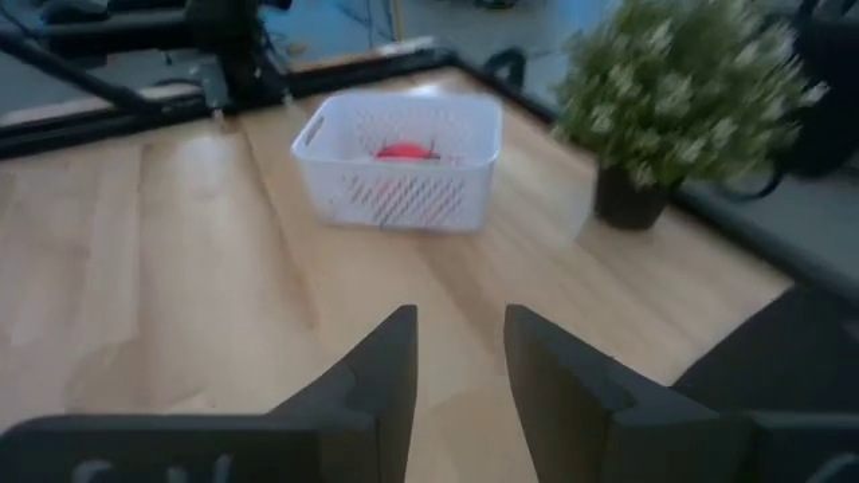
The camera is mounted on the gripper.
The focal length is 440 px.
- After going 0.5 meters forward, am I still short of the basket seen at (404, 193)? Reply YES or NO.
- NO
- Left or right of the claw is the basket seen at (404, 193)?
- left
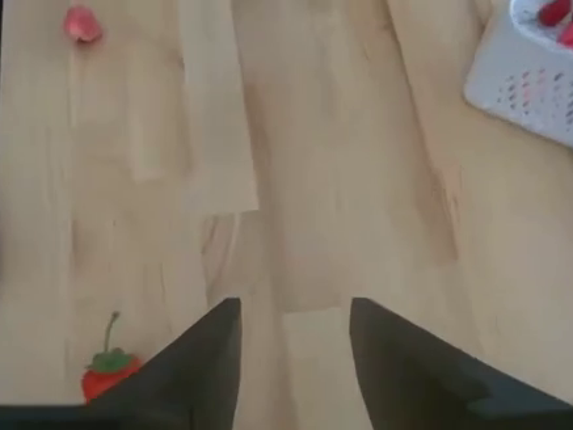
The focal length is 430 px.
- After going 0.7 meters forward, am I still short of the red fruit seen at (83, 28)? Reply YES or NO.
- NO
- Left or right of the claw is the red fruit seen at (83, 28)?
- left
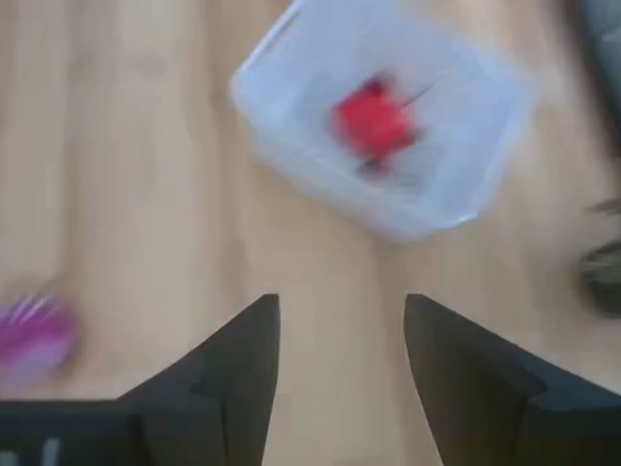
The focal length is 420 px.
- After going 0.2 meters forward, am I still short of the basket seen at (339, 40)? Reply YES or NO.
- YES
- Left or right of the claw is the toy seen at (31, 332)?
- left
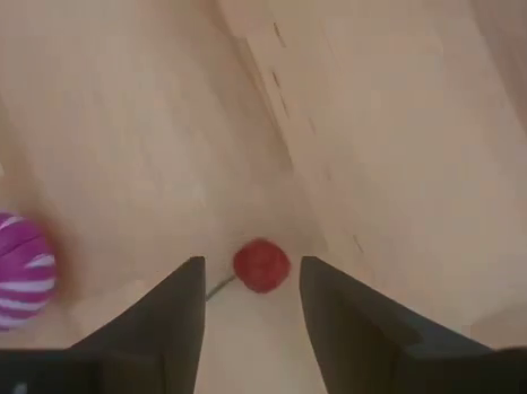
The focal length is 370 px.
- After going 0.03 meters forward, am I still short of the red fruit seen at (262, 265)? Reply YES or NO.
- YES
